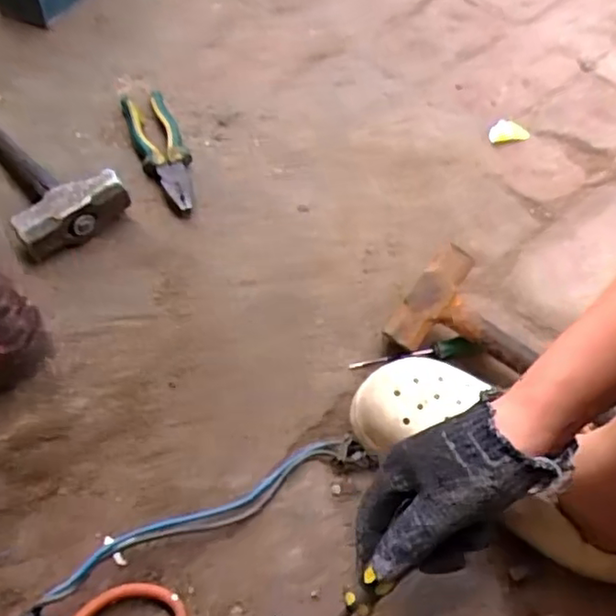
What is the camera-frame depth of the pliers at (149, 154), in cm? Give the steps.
Edge pixels: (125, 95), (180, 216)
Actual size across the line of sight ≈ 14.9 cm
Size in pixels = √((180 − 125)² + (216 − 95)²) = 133 px
Focal length ≈ 650 px
Depth = focal length × actual size / size in pixels = 650 × 14.9 / 133 = 72.8 cm
